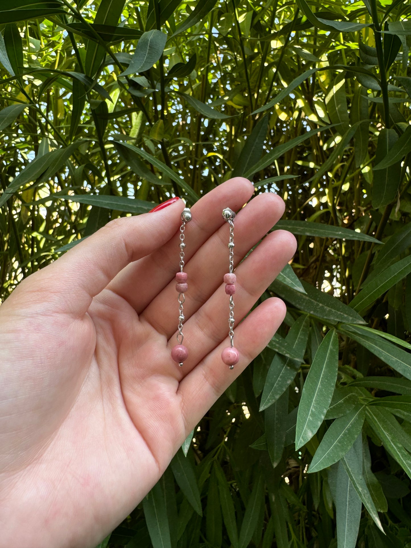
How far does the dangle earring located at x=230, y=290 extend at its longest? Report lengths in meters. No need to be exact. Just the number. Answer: 0.07
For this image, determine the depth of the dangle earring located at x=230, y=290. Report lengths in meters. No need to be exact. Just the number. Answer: 0.29
